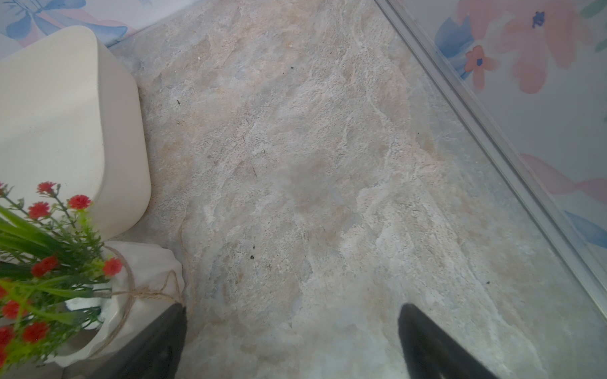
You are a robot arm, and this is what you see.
quick check: the spot at [126, 185] or the red-blossomed pot @ [141, 271] closer to cam?
red-blossomed pot @ [141, 271]

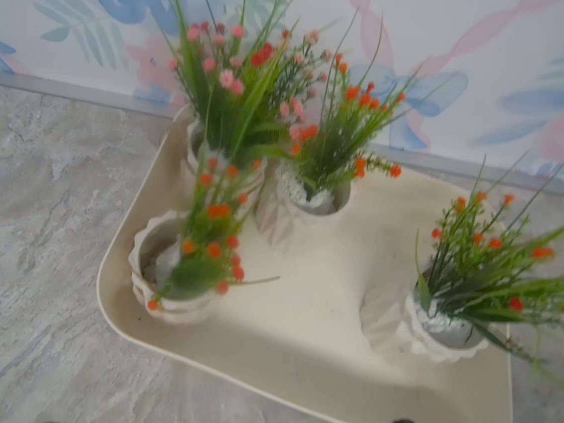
quick check: the rim-side pot @ [170, 277] or the end pot @ [439, 337] closer to cam?
rim-side pot

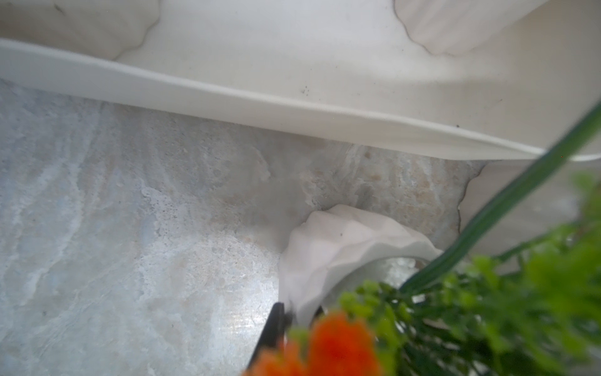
quick check: the spot at [423, 225] or the white ribbed pot @ [341, 248] closer to cam?
white ribbed pot @ [341, 248]

